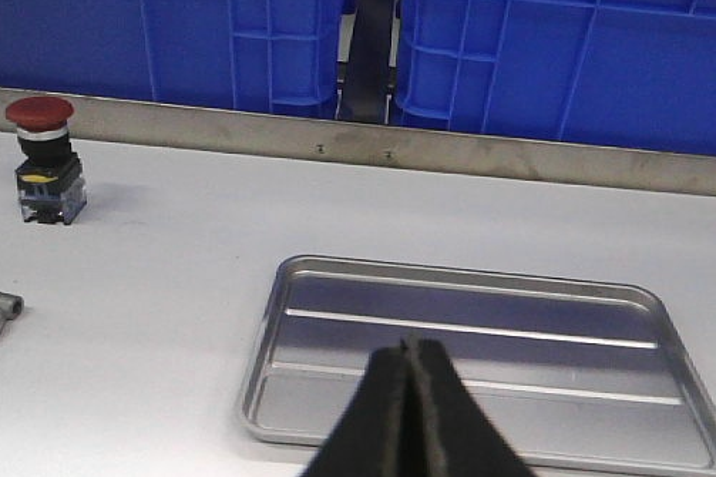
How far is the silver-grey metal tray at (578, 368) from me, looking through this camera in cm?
38.8

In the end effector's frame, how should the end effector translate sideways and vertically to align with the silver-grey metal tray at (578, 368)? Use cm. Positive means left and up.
-9.6, -14.9

